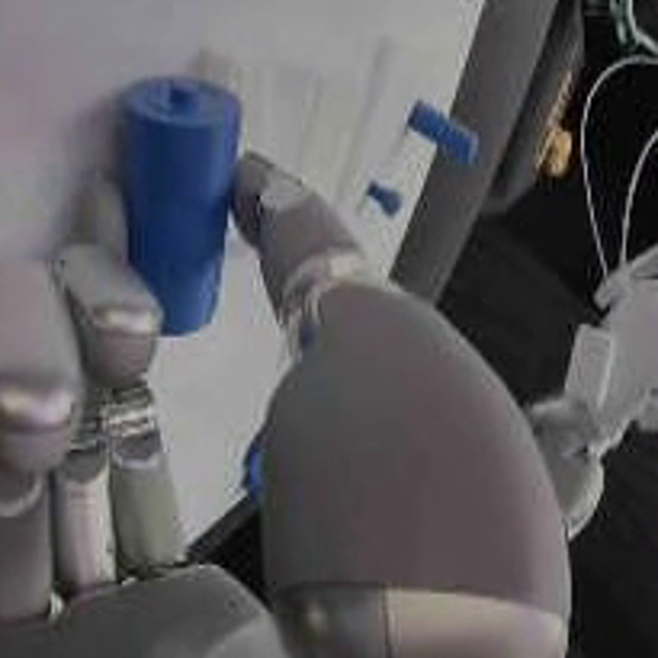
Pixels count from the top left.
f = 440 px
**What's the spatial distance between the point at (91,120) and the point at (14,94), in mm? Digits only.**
23

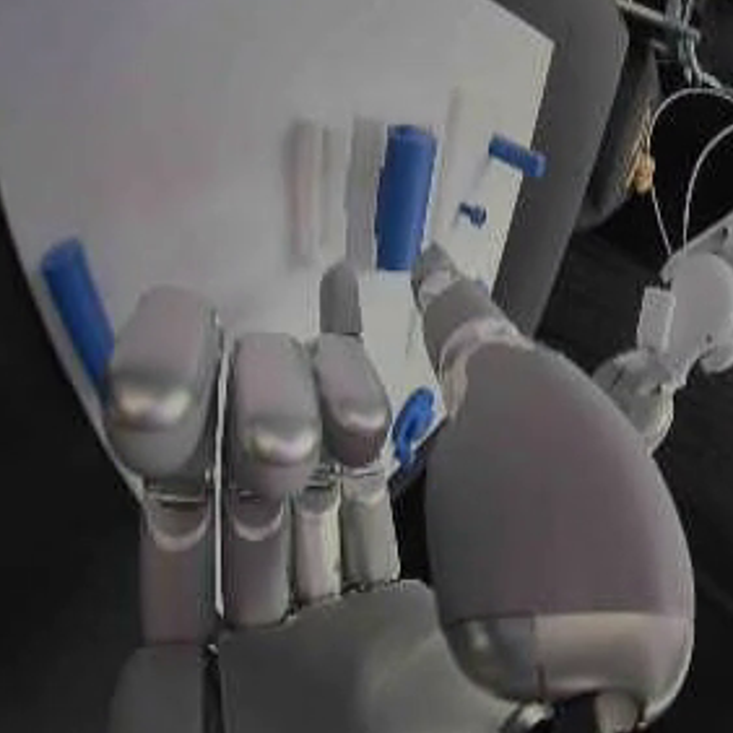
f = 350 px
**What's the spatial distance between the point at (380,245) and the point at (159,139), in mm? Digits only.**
111

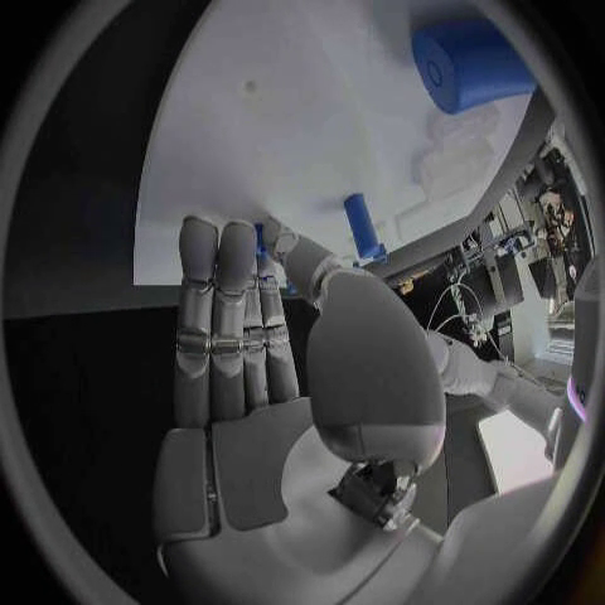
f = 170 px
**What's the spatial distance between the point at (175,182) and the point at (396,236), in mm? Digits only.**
273

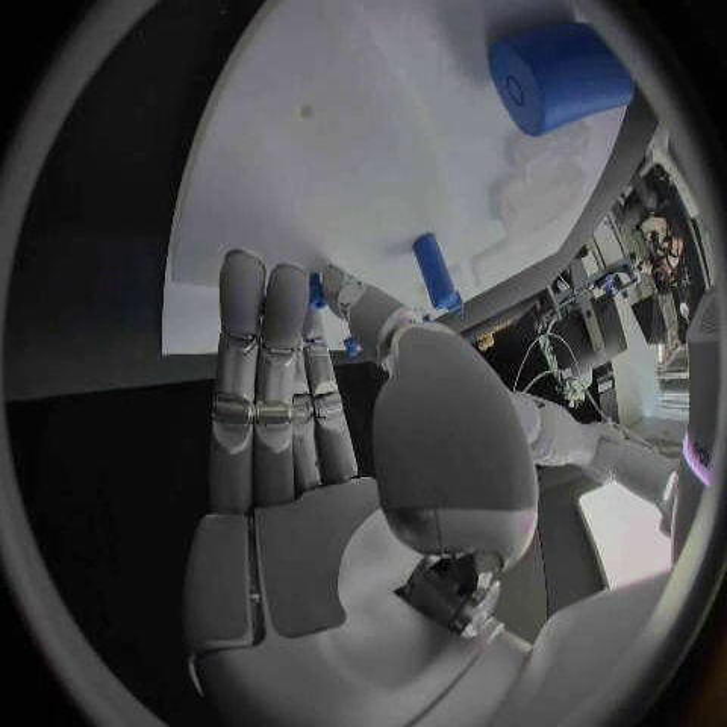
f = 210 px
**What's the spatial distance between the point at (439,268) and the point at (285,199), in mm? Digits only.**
85

